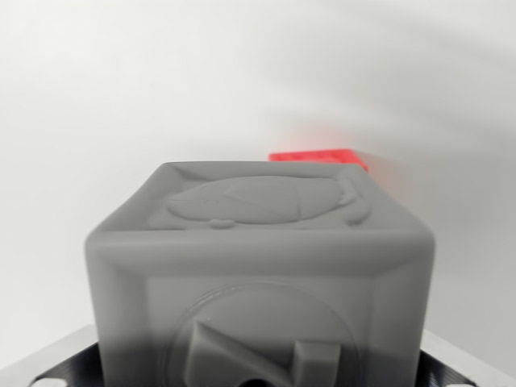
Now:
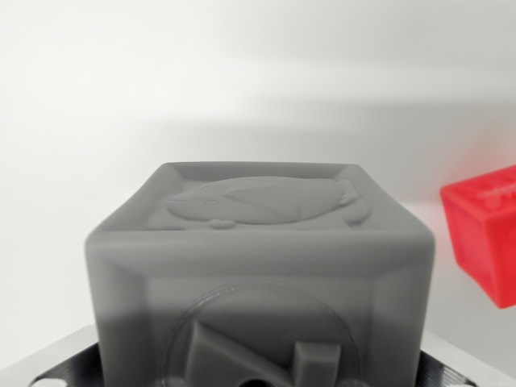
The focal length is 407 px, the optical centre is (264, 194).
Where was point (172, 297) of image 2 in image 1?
moved
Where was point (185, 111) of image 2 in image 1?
[46, 19]
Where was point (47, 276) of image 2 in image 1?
out of view
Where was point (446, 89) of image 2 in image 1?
[287, 63]
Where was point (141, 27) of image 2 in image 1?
out of view
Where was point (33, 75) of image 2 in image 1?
out of view
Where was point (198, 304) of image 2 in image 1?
moved
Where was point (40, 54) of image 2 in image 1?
out of view
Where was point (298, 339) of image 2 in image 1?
moved
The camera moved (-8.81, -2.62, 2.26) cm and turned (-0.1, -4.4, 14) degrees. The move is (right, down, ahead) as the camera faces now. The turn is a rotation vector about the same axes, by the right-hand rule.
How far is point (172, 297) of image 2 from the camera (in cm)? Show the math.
In image 1: it moved, so can't triangulate
Depth ≈ 6.6 cm
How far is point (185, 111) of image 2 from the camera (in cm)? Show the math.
In image 1: (46, 19)
Lens distortion: small
Without the rotation = (46, 19) rotated by (0.1, 4.4, -14) degrees = (50, 77)
Parallax in x = 50 − 185 = -135 px
Pixels from centre = 50 − 264 = -214 px
Depth = (focal length × move right − pixels from centre × move ahead) / parallax = (407 × (-8.81) − (-214) × 2.26) / (-135) = (-3585.67 − (-483.64)) / (-135) = -3102.03 / (-135) = 23.0 cm
